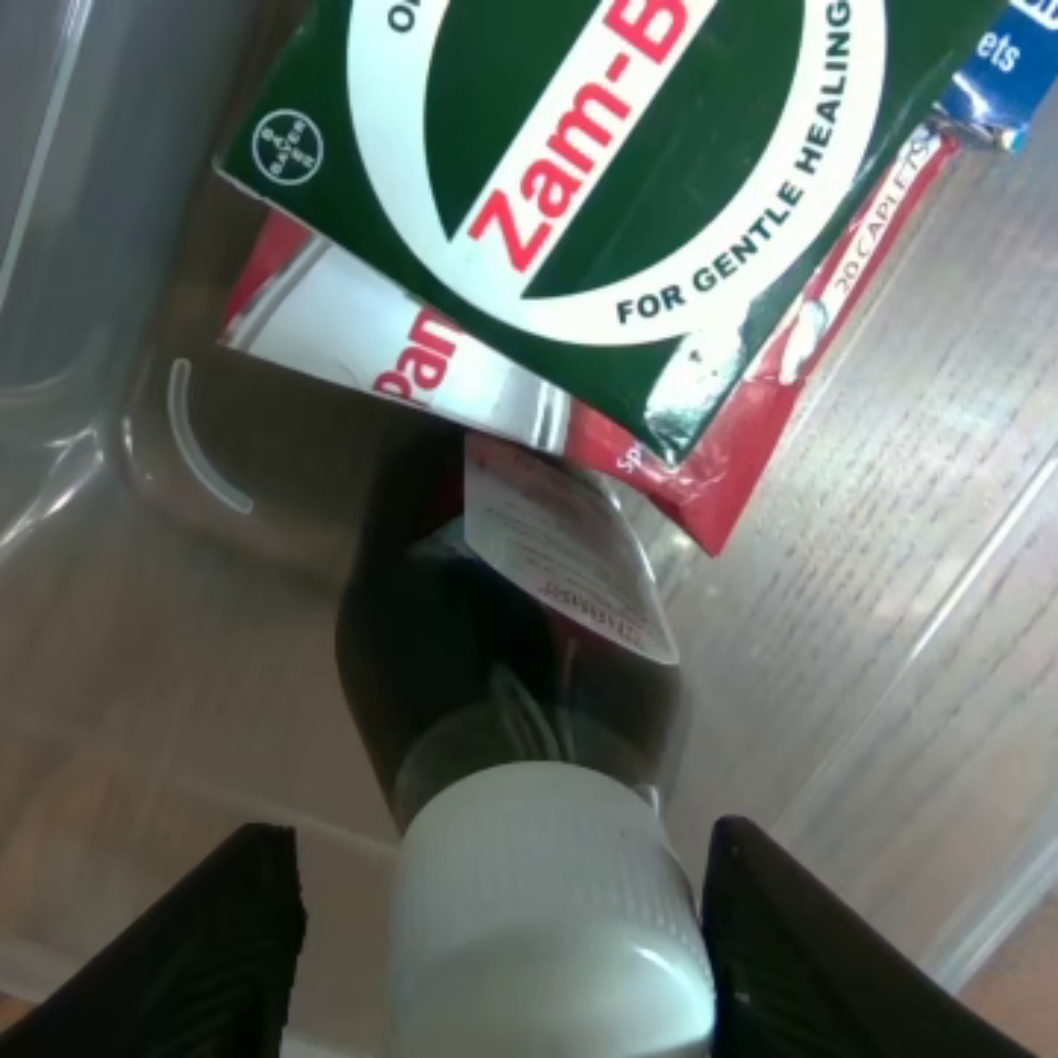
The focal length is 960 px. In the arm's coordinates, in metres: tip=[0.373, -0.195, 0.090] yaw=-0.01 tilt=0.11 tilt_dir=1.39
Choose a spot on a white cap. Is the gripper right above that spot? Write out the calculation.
White cap: pixel (548, 959)
Where the gripper would land: (466, 868)
Gap right in the image ≈ 0.006 m
Gap up in the image ≈ 0.007 m (measured parallel to the ground, though from here the point appears below the landing spot)
Image right, in the arm's axes = (cos(yaw), sin(yaw)) = (cos(-0.01), sin(-0.01)) = (1.000, -0.010)
Image up, in the arm's axes = (-sin(yaw), cos(yaw)) = (0.010, 1.000)
Move = gap right × image right + gap up × image up = 0.006 × (1.000, -0.010) + 0.007 × (0.010, 1.000) = (0.006, 0.007) m
Target = tip + move = (0.373, -0.195) + (0.006, 0.007) = (0.379, -0.188) m
Distance to move = √(0.006² + 0.007²) = 0.009 m
Lined up (within 0.02 m)? 0.009 < 0.02, so yes
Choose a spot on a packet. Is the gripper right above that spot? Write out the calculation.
Packet: pixel (589, 163)
Where the gripper would land: (466, 868)
Gap right in the image ≈ 0.013 m
Gap up in the image ≈ 0.066 m
Image right, in the arm's axes = (cos(yaw), sin(yaw)) = (cos(-0.01), sin(-0.01)) = (1.000, -0.010)
Image up, in the arm's axes = (-sin(yaw), cos(yaw)) = (0.010, 1.000)
Move = gap right × image right + gap up × image up = 0.013 × (1.000, -0.010) + 0.066 × (0.010, 1.000) = (0.014, 0.066) m
Target = tip + move = (0.373, -0.195) + (0.014, 0.066) = (0.387, -0.129) m
Distance to move = √(0.014² + 0.066²) = 0.067 m
Lined up (within 0.02 m)? 0.067 ≥ 0.02, so no
